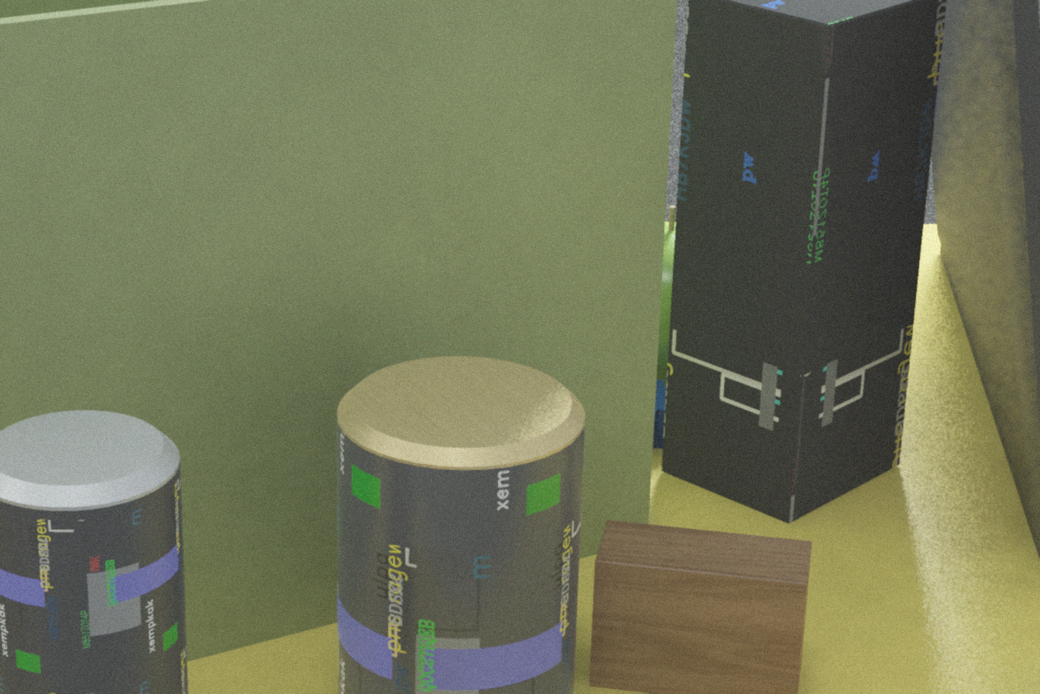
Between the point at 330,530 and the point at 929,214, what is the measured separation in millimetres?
3292

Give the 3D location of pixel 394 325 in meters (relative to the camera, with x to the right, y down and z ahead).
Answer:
(-0.041, -0.007, 0.746)

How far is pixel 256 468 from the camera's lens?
73.8 cm

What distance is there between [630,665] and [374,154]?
0.183m

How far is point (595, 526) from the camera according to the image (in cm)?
82.1

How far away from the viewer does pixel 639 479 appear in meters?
0.824

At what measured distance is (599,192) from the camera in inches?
30.29

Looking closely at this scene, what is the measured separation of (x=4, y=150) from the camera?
655mm

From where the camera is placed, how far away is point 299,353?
731mm

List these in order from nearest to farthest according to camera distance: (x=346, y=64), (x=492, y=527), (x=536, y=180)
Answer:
(x=492, y=527), (x=346, y=64), (x=536, y=180)

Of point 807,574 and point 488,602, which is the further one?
point 807,574

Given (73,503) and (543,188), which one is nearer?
(73,503)

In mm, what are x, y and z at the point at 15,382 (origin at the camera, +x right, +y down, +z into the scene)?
(-151, 11, 682)

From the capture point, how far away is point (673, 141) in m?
4.284

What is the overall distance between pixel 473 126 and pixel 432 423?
0.381 ft

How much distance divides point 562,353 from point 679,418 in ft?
0.341

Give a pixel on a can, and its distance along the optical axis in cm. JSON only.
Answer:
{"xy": [458, 530], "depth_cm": 65.6}

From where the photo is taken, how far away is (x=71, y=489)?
569mm
